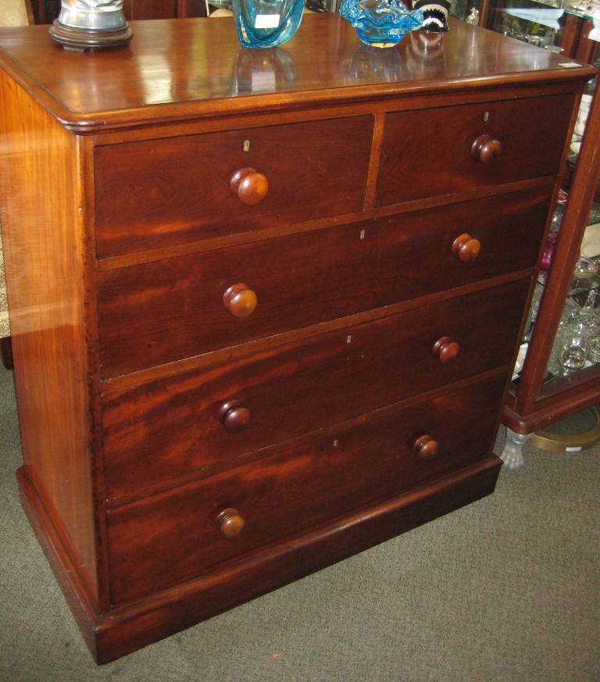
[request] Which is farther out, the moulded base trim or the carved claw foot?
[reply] carved claw foot
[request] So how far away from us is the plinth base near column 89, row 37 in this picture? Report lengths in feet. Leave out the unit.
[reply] 7.9
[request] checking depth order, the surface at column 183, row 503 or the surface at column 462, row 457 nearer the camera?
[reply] surface at column 183, row 503
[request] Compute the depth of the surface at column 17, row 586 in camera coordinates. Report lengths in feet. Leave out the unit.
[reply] 9.4
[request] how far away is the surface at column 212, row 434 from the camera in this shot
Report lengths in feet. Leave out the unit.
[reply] 8.5
